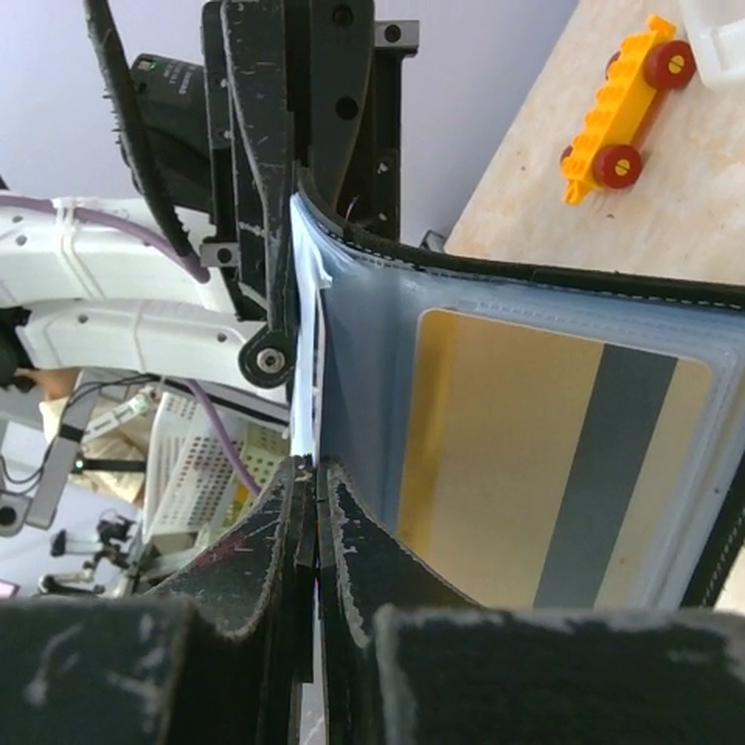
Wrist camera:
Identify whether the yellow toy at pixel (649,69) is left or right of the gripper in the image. right
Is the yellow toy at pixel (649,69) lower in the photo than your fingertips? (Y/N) N
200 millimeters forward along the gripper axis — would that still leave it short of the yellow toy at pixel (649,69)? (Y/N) Y
